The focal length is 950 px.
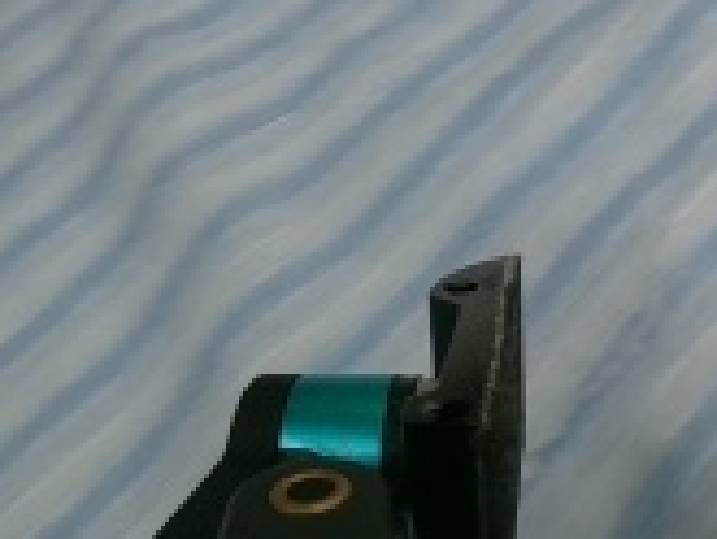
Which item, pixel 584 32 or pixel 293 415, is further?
pixel 584 32

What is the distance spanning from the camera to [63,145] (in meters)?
0.22

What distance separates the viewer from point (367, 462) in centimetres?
7.7

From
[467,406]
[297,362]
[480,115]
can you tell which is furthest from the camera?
[480,115]

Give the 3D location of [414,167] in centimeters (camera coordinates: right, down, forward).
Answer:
(1.2, -2.0, 18.7)

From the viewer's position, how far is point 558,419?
0.15 meters

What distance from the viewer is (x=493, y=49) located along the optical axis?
20.2cm

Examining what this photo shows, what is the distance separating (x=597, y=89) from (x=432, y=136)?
3.5 centimetres

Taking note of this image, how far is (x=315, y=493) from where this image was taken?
71mm

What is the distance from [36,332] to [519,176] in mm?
94

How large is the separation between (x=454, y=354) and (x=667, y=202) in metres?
0.10

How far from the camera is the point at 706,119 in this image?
175mm

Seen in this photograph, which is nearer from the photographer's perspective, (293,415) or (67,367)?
(293,415)

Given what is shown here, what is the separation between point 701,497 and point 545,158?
0.243 ft

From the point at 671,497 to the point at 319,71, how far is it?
0.12m

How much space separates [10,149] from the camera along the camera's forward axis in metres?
0.22

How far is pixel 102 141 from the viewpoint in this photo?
0.22 meters

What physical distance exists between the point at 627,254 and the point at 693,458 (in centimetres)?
4.0

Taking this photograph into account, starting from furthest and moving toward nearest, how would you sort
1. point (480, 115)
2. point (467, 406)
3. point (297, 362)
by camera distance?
point (480, 115)
point (297, 362)
point (467, 406)

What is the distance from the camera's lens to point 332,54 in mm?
214

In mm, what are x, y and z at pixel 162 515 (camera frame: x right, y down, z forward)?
(-30, 39, 158)

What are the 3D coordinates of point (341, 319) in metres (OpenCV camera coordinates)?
(-0.002, 0.009, 0.171)
